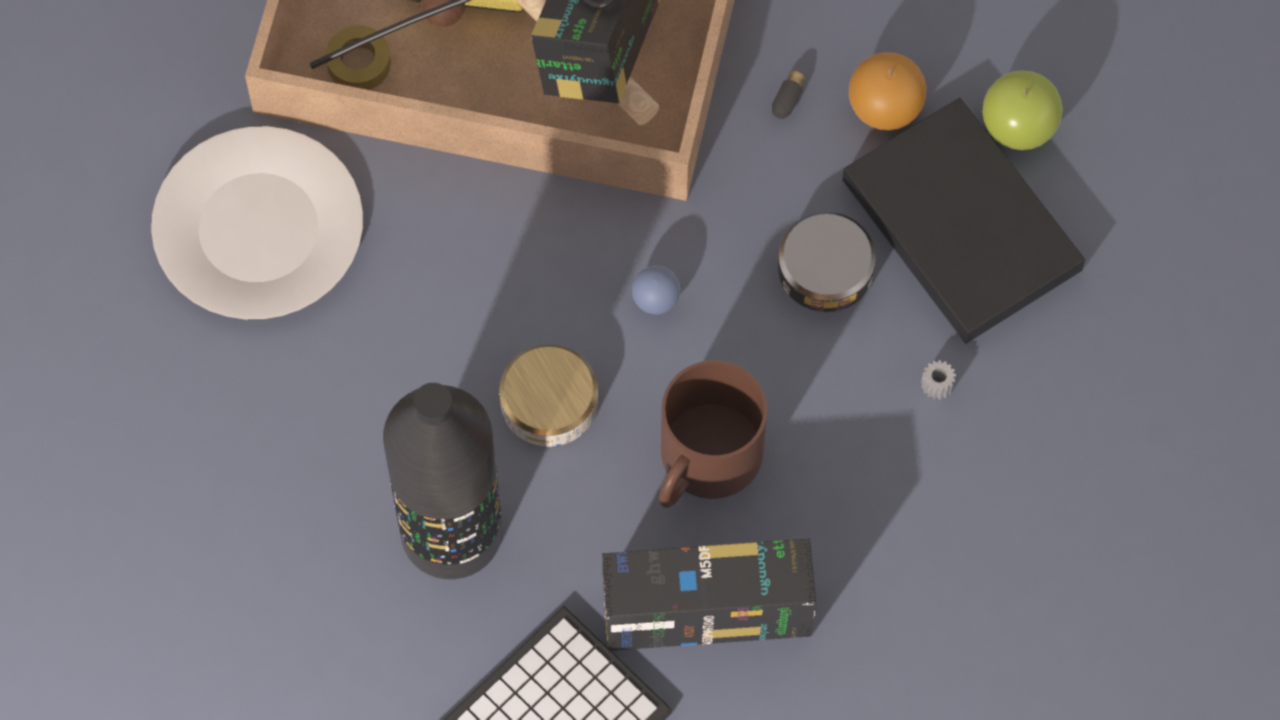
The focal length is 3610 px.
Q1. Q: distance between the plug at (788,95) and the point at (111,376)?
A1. about 65 centimeters

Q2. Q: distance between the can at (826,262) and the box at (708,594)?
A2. about 35 centimeters

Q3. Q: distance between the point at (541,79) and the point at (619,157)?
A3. about 10 centimeters

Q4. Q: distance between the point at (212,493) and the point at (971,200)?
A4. about 72 centimeters

